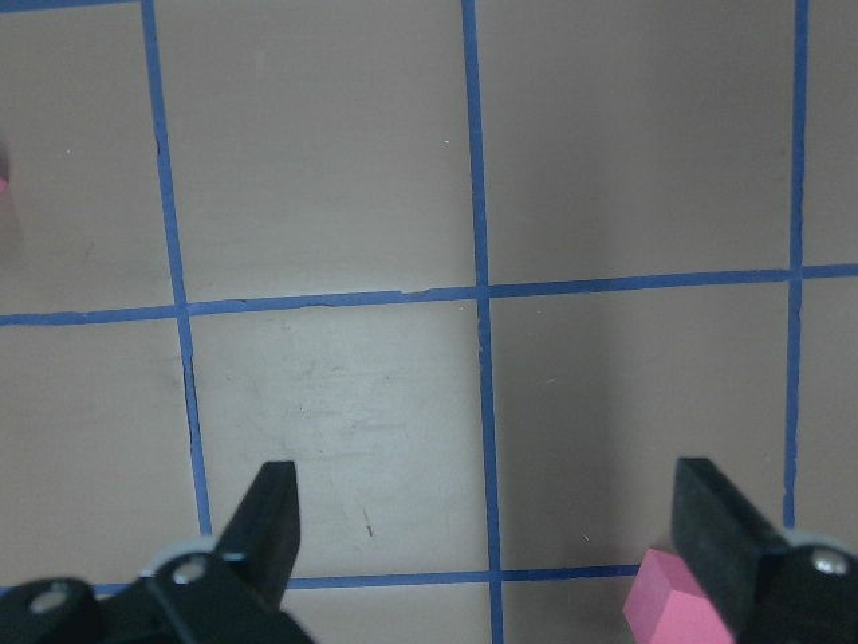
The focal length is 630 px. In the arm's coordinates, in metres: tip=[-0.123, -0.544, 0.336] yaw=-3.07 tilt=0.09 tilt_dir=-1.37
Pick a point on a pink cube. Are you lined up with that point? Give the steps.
Pink cube: at (668, 609)
Where the gripper would land: (470, 318)
Gap right in the image ≈ 0.139 m
Gap up in the image ≈ -0.207 m
Image right, in the arm's axes = (cos(yaw), sin(yaw)) = (cos(-3.07), sin(-3.07)) = (-0.997, -0.072)
Image up, in the arm's axes = (-sin(yaw), cos(yaw)) = (0.072, -0.997)
Move = gap right × image right + gap up × image up = 0.139 × (-0.997, -0.072) + (-0.207) × (0.072, -0.997) = (-0.153, 0.196) m
New position = tip + move = (-0.123, -0.544) + (-0.153, 0.196) = (-0.276, -0.348) m
Distance to move = √((-0.153)² + 0.196²) = 0.249 m
Lined up (within 0.02 m)? 0.249 ≥ 0.02, so no
